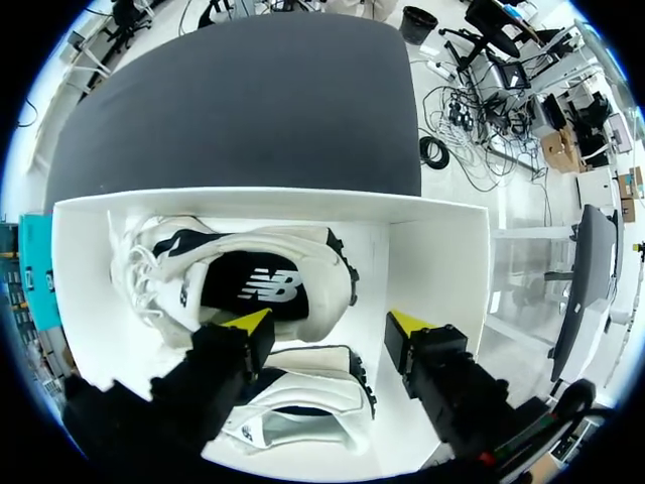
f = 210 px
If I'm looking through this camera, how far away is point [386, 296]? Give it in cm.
21.7 centimeters
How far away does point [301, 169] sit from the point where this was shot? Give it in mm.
220 millimeters
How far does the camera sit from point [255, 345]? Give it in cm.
8.6 centimeters
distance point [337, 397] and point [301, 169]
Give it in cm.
22.6 centimeters
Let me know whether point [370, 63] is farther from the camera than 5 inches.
yes
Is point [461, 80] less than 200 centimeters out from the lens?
yes
